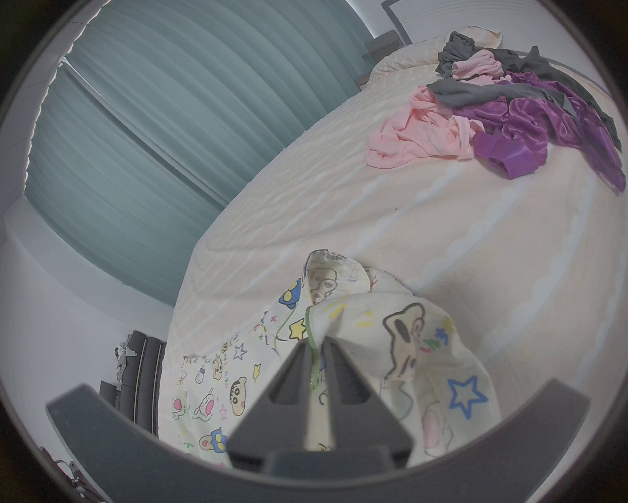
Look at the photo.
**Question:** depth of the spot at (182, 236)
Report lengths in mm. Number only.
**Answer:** 1303

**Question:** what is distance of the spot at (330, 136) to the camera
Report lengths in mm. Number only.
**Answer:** 484

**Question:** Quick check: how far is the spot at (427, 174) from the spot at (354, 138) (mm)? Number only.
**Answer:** 269

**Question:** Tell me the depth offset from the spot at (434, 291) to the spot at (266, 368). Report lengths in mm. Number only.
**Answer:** 56

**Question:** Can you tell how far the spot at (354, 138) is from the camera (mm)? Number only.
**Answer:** 369

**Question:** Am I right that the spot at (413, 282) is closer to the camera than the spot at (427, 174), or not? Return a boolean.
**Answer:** true

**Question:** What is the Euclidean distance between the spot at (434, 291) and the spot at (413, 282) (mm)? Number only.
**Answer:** 20

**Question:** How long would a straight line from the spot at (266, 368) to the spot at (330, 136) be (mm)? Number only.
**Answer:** 610

